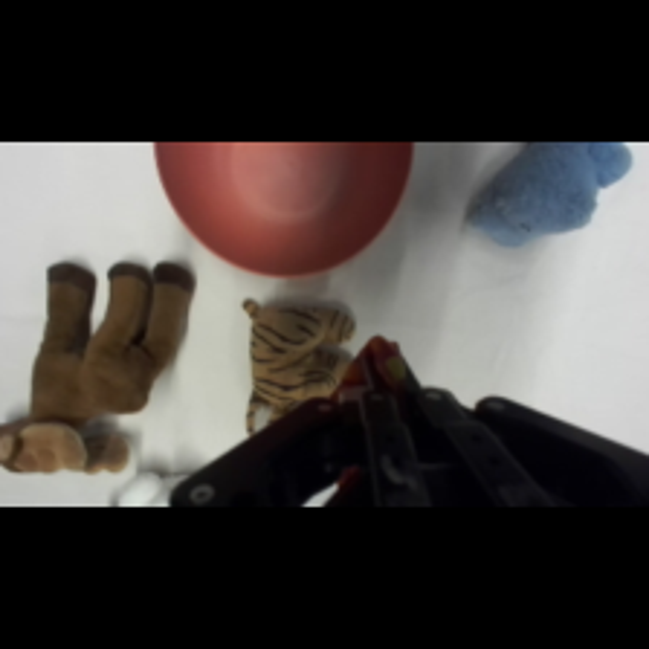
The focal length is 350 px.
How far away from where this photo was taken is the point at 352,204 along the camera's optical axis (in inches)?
11.30

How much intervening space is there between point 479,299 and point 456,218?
7.7 cm

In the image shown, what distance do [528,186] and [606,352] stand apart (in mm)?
201

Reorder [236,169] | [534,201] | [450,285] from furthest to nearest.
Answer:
[450,285], [236,169], [534,201]

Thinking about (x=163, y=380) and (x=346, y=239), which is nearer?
(x=346, y=239)

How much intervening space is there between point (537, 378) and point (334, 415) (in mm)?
309

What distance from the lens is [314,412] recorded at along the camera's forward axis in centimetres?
11.2

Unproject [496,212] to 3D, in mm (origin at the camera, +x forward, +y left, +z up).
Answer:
(264, -129, 88)

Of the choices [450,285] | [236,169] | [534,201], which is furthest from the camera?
[450,285]

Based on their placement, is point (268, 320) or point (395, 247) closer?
point (268, 320)

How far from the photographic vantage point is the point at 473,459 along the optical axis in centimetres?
8.2

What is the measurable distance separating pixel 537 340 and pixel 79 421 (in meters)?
0.425

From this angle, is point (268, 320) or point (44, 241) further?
point (44, 241)

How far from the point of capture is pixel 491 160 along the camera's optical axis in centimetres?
29.7

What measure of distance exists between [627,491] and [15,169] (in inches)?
17.16

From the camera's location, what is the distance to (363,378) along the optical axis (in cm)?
14.0

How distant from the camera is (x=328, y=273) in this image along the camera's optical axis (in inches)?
12.58

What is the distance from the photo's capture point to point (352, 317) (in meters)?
0.328

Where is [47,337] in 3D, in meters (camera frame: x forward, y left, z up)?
(0.298, 0.237, -0.007)

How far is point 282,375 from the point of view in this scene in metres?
0.277

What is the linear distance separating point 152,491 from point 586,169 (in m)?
0.458

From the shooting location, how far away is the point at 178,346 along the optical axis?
0.335 meters

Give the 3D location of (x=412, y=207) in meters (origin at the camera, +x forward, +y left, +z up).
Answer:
(0.306, -0.076, 0.107)
